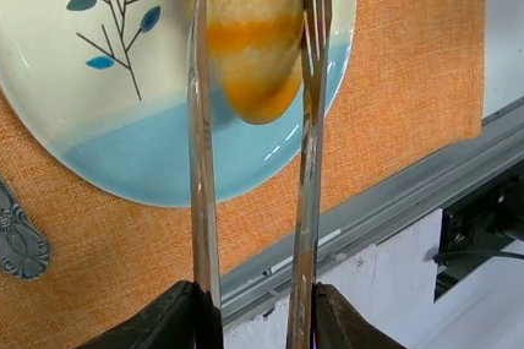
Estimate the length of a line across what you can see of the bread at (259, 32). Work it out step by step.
Physical span ≈ 4.3 cm
Opposite edges: (208, 32), (301, 32)
Span in pixels = 301 − 208 = 93 px
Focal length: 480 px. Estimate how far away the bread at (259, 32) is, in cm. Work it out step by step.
Distance = focal length × physical span / span in pixels = 480 × 4.3 / 93 = 22.2 cm
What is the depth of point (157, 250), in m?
0.28
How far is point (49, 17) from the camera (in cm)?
20.5
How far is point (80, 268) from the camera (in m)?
0.26
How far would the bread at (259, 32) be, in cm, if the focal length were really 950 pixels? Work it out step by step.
Distance = focal length × physical span / span in pixels = 950 × 4.3 / 93 = 43.9 cm
